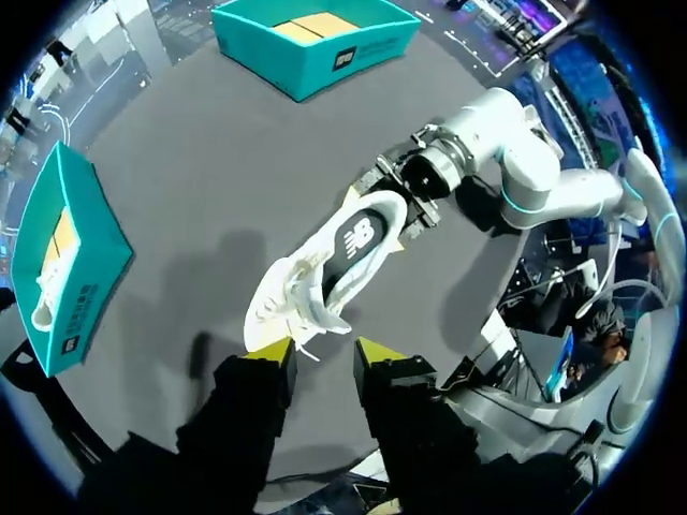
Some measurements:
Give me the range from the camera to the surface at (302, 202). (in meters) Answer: 0.35
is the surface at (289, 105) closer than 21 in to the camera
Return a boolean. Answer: True
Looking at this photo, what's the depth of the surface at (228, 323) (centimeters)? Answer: 32
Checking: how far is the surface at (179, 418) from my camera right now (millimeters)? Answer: 278
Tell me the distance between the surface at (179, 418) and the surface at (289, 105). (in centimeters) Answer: 64
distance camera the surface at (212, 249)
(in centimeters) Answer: 32
